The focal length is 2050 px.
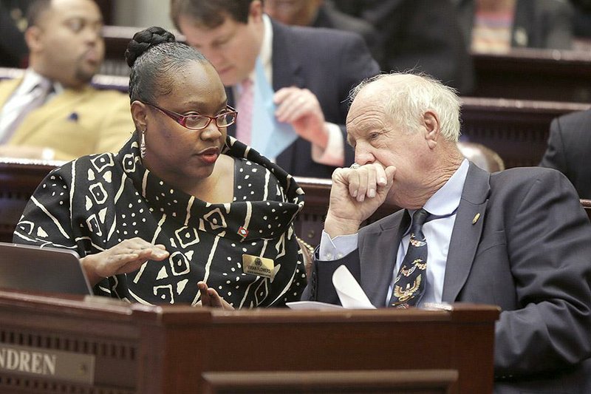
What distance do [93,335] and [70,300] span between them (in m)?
0.08

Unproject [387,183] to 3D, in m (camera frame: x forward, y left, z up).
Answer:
(4.98, -0.22, 0.03)

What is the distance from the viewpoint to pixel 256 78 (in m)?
8.08

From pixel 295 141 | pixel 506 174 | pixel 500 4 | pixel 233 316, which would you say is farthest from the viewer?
pixel 500 4

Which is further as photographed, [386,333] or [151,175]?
[151,175]

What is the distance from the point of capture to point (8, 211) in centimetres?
646

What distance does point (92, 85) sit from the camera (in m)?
10.2

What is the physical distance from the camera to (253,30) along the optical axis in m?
7.95

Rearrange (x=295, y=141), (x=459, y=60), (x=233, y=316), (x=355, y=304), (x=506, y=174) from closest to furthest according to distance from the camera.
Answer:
(x=233, y=316), (x=355, y=304), (x=506, y=174), (x=295, y=141), (x=459, y=60)

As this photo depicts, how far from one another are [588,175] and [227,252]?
208cm

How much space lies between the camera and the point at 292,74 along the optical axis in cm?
820

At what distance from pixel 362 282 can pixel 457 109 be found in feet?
1.77

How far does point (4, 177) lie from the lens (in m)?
6.44

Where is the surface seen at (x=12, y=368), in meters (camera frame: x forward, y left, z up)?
(3.68, 0.51, -0.31)

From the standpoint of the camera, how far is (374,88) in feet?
16.9

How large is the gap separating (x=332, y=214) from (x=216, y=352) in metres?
1.56

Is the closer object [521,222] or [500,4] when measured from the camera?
[521,222]

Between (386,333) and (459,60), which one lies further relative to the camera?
(459,60)

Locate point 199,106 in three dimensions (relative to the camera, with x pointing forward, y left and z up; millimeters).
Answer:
(4734, 223, 209)

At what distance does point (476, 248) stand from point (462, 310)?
1075mm

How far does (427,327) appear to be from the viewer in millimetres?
3668

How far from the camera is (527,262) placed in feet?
15.0

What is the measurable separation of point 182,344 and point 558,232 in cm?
147
